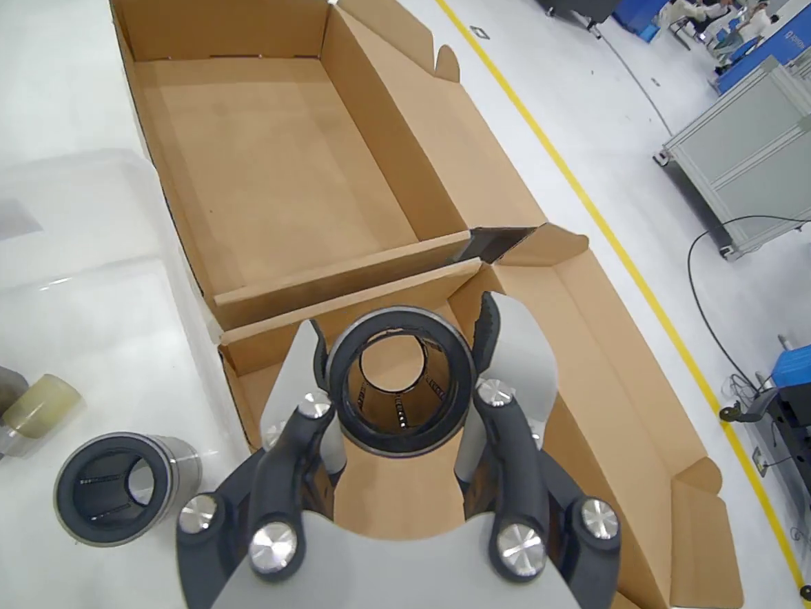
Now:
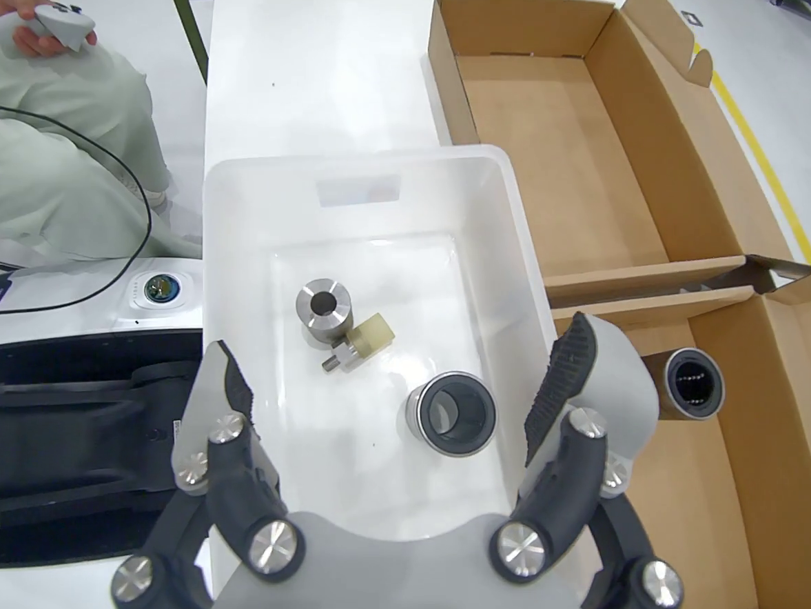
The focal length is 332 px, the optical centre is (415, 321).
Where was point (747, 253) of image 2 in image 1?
[472, 227]
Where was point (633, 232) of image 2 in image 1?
[383, 223]
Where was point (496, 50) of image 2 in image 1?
[213, 51]
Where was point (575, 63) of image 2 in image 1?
[311, 63]
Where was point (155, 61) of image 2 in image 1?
out of view
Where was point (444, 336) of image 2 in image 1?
[161, 380]
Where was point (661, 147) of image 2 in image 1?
[391, 137]
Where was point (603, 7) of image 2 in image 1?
[316, 2]
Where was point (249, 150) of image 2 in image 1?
out of view
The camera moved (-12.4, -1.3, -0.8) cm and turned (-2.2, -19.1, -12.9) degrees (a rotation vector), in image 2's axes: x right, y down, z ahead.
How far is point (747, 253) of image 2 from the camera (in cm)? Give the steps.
In image 1: (472, 227)
Lens distortion: too large to triangulate
Estimated depth ≈ 26.6 cm
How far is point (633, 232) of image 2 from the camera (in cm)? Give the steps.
In image 1: (383, 223)
Lens distortion: too large to triangulate
Estimated depth ≈ 33.5 cm
